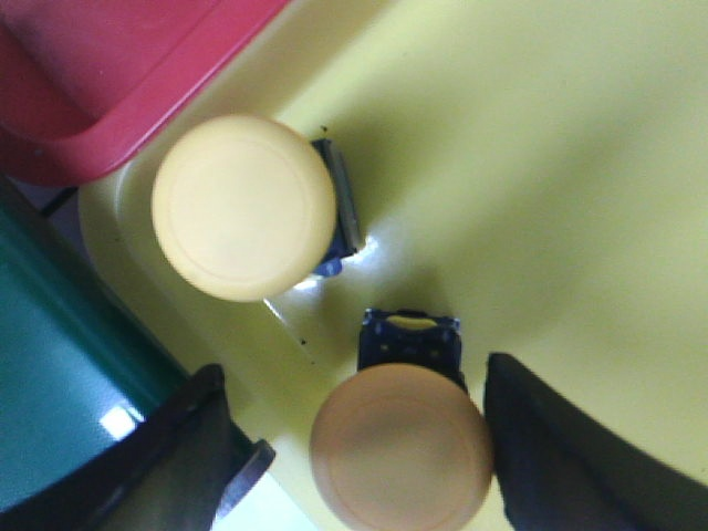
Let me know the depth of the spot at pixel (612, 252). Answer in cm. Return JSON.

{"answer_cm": 17.8}

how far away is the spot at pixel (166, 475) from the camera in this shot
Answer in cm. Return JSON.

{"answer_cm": 8.0}

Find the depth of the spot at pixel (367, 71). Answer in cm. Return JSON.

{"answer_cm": 18.3}

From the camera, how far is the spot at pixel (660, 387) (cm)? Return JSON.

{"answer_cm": 17.9}

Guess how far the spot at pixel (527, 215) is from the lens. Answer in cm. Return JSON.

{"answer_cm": 18.0}

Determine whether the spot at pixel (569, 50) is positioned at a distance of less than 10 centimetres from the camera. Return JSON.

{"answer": false}

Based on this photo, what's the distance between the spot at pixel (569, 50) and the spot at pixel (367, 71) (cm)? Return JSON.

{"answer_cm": 6.4}

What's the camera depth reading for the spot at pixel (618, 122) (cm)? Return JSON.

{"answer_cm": 17.5}

